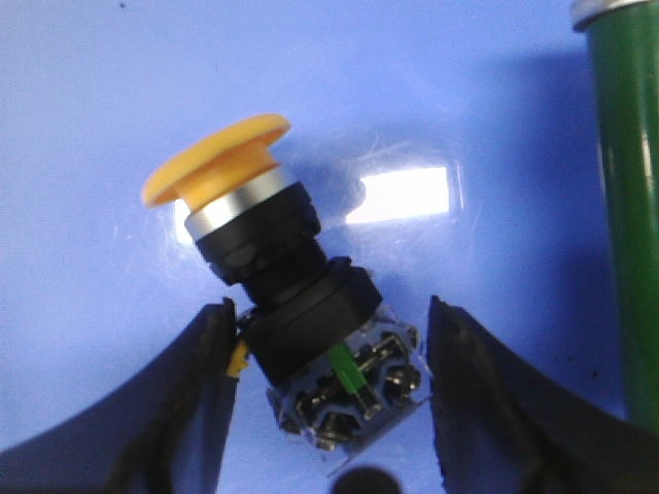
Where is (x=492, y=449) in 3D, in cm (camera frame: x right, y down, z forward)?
(2.7, 3.7, 8.4)

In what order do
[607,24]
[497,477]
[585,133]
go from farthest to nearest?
[585,133] > [607,24] > [497,477]

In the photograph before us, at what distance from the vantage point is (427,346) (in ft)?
0.41

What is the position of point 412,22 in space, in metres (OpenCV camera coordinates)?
(0.028, -0.068, 0.171)

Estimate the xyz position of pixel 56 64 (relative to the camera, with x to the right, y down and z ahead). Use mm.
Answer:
(-92, -53, 170)

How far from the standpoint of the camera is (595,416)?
7.3 cm

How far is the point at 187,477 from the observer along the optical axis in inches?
3.32

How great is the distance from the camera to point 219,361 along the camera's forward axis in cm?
10.7

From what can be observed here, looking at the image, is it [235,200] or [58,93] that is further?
[58,93]

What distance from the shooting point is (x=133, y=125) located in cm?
17.2

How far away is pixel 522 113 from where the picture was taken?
0.555 feet

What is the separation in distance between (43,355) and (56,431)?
12.5 centimetres

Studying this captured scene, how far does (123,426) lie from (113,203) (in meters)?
0.12

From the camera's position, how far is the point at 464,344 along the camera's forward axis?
0.10 meters

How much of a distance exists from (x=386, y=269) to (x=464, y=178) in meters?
0.04

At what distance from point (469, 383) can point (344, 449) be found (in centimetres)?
3.6

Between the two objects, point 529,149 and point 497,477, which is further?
point 529,149

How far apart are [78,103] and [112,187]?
0.03m

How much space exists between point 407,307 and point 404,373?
2.29 inches

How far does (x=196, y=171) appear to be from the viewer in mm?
110

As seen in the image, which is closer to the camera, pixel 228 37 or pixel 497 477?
pixel 497 477

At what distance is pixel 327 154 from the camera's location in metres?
0.17

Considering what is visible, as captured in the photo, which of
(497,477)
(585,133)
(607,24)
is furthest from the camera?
(585,133)
